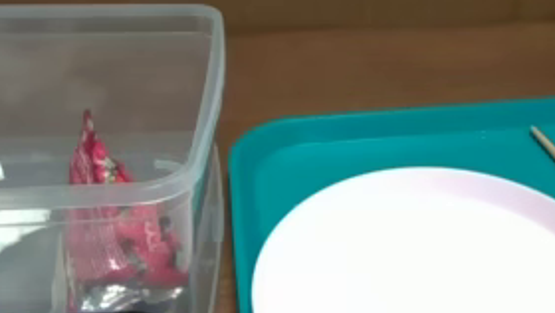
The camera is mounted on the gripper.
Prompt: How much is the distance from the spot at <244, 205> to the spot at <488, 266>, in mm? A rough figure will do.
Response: About 142 millimetres.

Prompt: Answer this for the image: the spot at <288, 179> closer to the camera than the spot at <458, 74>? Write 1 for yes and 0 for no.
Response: 1

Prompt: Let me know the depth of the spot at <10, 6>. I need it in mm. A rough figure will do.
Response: About 379 millimetres.

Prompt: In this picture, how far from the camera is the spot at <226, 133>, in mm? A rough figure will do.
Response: About 461 millimetres.

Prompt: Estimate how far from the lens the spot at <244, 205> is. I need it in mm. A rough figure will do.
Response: About 381 millimetres.

